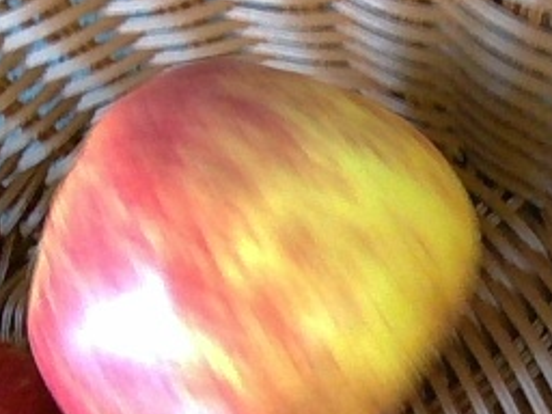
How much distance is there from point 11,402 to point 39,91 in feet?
0.25

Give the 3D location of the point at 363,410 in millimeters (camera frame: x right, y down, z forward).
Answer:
(12, 29, 120)

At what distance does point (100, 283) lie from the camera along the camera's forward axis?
122 millimetres

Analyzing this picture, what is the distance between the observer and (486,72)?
0.549 feet

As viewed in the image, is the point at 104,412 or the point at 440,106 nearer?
the point at 104,412

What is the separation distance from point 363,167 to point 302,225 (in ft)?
0.04

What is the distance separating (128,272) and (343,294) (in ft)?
0.10

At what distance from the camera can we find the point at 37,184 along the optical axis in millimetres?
216

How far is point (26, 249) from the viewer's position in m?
0.22

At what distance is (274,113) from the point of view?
0.12 meters

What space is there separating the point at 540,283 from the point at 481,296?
1.3cm

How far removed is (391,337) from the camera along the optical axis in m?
0.12

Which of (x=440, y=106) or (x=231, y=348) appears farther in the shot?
(x=440, y=106)

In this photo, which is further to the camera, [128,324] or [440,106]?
[440,106]

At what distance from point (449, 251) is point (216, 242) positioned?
1.42 inches

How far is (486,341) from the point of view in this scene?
18.2cm

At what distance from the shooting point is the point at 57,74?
0.649 ft

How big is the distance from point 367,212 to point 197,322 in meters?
0.03

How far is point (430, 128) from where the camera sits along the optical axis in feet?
0.62

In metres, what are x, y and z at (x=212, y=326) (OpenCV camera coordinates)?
(-0.008, 0.016, 0.115)

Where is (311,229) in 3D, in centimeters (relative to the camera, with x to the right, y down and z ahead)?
(0.5, 0.3, 11.7)
